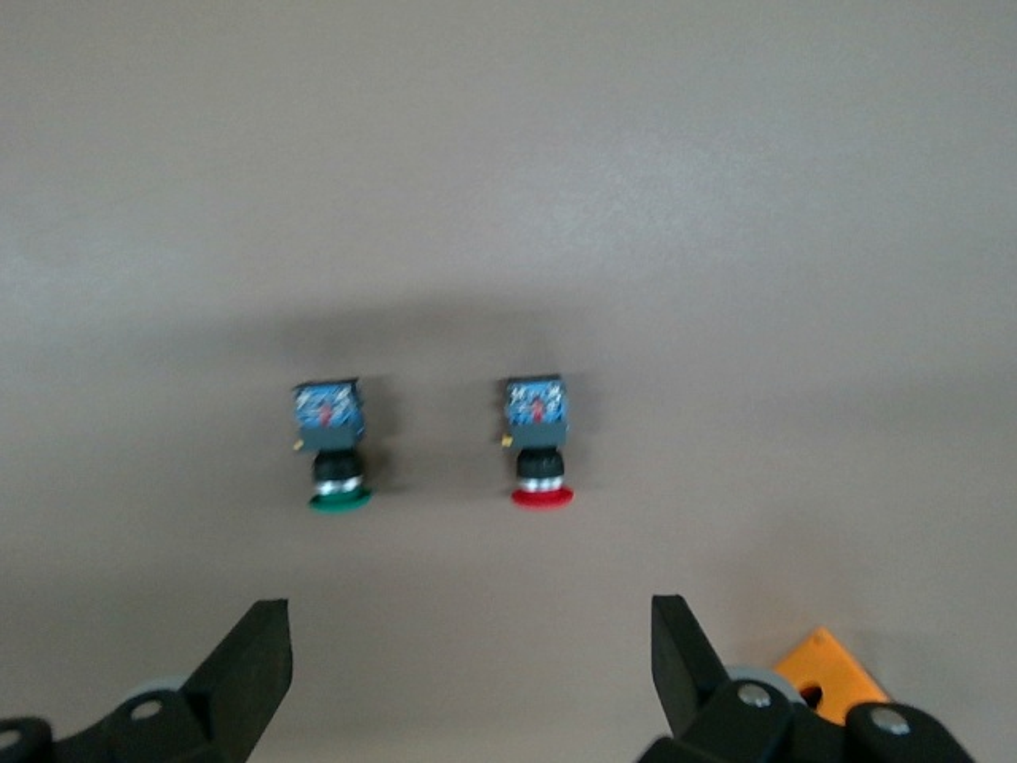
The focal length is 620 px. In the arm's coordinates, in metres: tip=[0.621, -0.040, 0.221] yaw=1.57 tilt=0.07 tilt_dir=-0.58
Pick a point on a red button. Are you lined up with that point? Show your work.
Red button: at (541, 444)
Going straight down, the gripper lands at: (505, 415)
Gap right in the picture ≈ 0.022 m
Gap up in the picture ≈ -0.011 m
Picture right, in the arm's axes = (cos(yaw), sin(yaw)) = (cos(1.57), sin(1.57)) = (0.001, 1.000)
Picture up, in the arm's axes = (-sin(yaw), cos(yaw)) = (-1.000, 0.001)
Move = gap right × picture right + gap up × picture up = 0.022 × (0.001, 1.000) + (-0.011) × (-1.000, 0.001) = (0.011, 0.022) m
New position = tip + move = (0.621, -0.040) + (0.011, 0.022) = (0.632, -0.018) m
Distance to move = √(0.011² + 0.022²) = 0.025 m
Lined up (within 0.02 m)? 0.025 ≥ 0.02, so no
